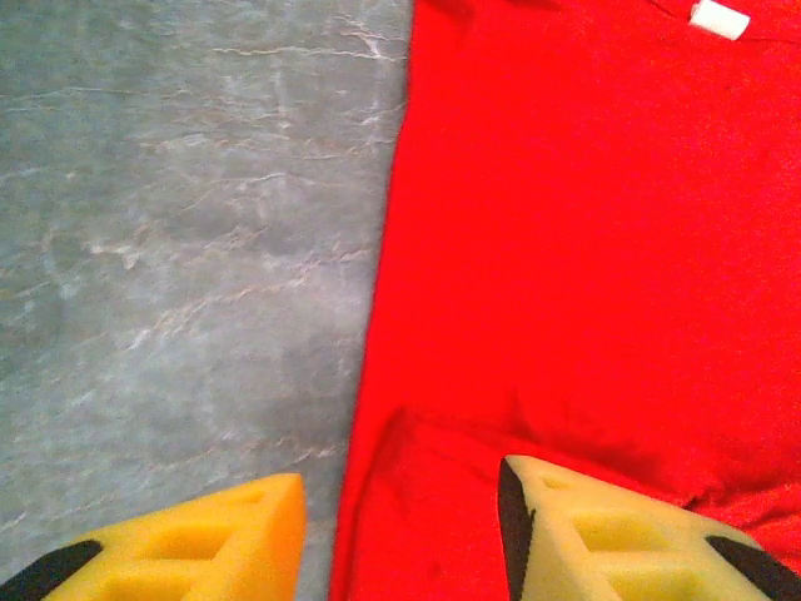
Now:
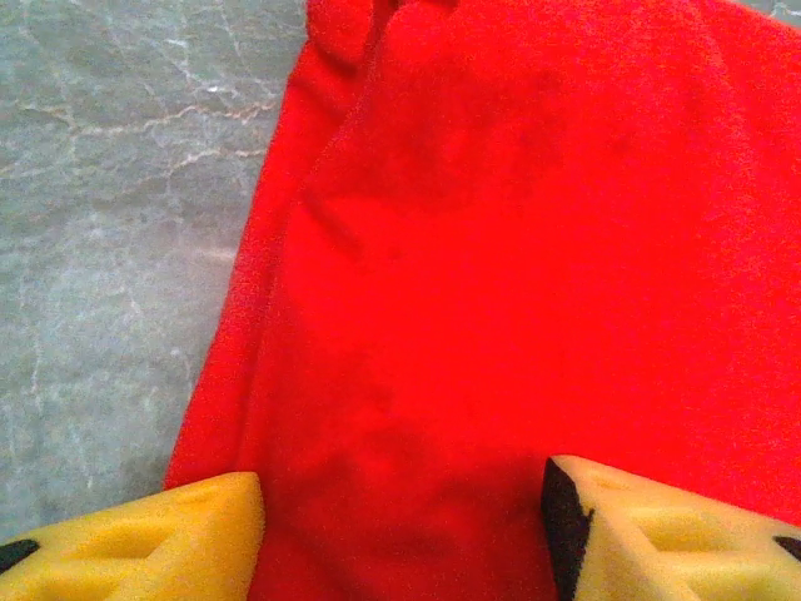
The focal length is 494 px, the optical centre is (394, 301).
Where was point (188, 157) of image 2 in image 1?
[210, 480]
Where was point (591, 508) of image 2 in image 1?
on the gripper
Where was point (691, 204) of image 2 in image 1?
hidden
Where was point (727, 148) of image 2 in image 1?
hidden
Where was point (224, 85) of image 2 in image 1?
[232, 434]
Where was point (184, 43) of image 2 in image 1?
[210, 409]
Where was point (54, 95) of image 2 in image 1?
[140, 448]
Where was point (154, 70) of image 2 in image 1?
[193, 428]
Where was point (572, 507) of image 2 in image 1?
on the gripper
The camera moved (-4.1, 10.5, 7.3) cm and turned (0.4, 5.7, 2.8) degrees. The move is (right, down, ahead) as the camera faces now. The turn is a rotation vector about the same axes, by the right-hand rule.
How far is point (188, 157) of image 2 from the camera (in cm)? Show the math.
In image 1: (210, 480)
Lens distortion: small
With the camera's turn undone = (210, 480) rotated by (-0.4, -5.7, -2.8) degrees = (161, 502)
Parallax in y = 502 - 157 = 345 px
Pixels from centre = 502 - 301 = 201 px
Depth = (focal length × move down - pixels from centre × move ahead) / parallax = (494 × 10.5 - 201 × 7.3) / 345 = (5187 - 1467.3) / 345 = 3719.7 / 345 = 10.8 cm
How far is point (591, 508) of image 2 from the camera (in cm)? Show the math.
In image 1: it moves with the camera, so can't triangulate
Depth by eye ≈ 7.1 cm
